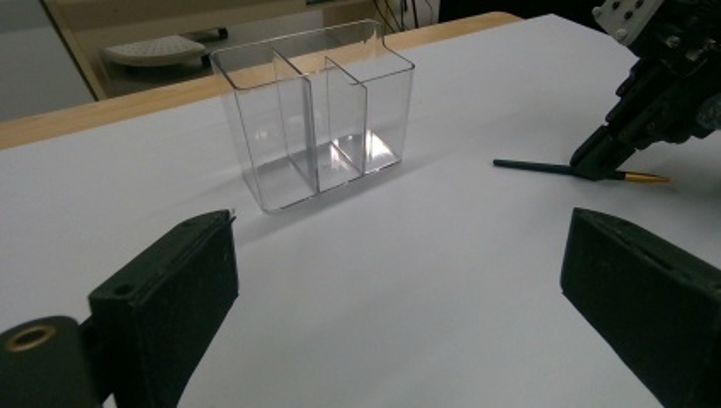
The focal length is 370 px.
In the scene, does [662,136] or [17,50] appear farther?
[17,50]

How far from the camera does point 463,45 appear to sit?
0.506 metres

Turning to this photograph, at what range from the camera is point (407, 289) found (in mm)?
230

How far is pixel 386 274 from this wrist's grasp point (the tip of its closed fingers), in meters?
0.131

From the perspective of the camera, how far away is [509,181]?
30.5 cm

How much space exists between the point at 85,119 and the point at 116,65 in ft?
5.603

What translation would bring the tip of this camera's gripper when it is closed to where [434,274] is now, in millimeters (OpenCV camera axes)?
(38, 38, 125)

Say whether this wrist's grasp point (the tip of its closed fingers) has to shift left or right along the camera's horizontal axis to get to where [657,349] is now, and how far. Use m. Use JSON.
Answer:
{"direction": "right", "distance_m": 0.046}

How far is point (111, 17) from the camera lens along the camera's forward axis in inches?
44.23

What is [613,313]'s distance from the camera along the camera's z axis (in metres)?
0.080

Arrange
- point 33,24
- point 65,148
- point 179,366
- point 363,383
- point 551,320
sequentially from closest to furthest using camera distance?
point 179,366 → point 363,383 → point 551,320 → point 65,148 → point 33,24

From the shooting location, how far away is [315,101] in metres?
0.232

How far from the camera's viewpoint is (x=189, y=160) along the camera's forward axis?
31.7cm

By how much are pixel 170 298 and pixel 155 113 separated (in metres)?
0.364

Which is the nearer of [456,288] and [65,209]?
[456,288]

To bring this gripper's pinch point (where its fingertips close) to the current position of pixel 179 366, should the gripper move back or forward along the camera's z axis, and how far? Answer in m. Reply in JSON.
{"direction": "back", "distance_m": 0.044}

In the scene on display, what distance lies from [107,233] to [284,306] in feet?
0.471

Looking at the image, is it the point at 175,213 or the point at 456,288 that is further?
the point at 175,213

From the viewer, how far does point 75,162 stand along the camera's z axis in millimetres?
313

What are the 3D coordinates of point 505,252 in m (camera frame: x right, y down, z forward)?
(0.099, 0.033, 0.253)

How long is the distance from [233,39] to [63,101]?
0.994 metres

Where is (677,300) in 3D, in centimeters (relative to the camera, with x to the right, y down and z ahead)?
(5.5, 1.7, 6.4)

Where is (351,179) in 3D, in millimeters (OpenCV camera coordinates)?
(-8, -20, 298)

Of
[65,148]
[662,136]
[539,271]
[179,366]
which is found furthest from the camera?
[65,148]

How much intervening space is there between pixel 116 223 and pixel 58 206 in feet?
0.180

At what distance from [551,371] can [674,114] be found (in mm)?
194

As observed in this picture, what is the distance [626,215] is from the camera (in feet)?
0.919
